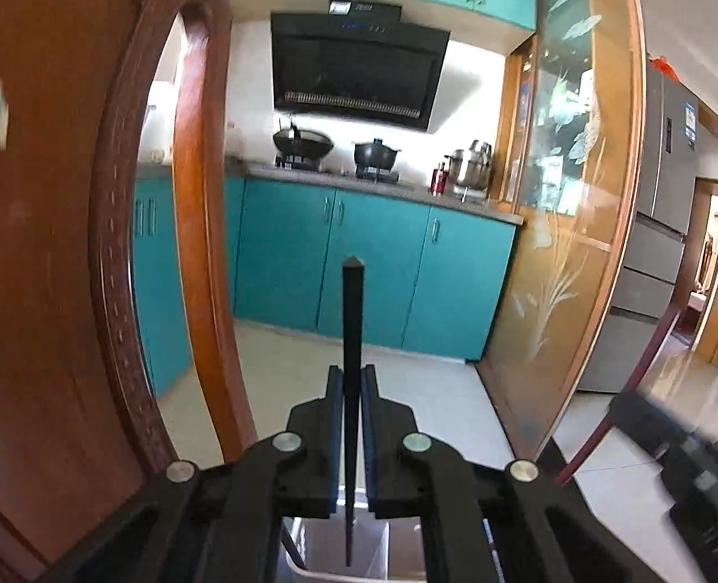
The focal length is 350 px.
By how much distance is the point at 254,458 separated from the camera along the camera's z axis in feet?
0.235

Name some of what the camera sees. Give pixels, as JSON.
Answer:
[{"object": "glass sliding door", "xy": [571, 209]}, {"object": "reddish chopstick", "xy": [645, 361]}, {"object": "black chopstick", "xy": [352, 322]}]

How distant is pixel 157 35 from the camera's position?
128 mm

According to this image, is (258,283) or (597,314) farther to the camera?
(258,283)

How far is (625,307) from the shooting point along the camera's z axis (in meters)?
1.382

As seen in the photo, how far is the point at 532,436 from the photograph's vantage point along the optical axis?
103.4 centimetres

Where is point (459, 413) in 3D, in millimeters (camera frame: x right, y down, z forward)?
(417, 504, 1324)

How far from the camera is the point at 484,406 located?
4.541ft

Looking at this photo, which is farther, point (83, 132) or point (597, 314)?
point (597, 314)

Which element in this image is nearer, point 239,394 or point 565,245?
point 239,394

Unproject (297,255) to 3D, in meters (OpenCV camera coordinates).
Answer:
(-0.283, -0.166, 1.554)

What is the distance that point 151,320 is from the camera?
35.56 inches

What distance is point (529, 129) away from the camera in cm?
146.5

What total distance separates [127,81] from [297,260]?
4.768 ft

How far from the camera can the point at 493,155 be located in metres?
1.827

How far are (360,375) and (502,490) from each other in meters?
0.060

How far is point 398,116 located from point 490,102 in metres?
0.607

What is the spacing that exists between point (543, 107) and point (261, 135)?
5.059ft
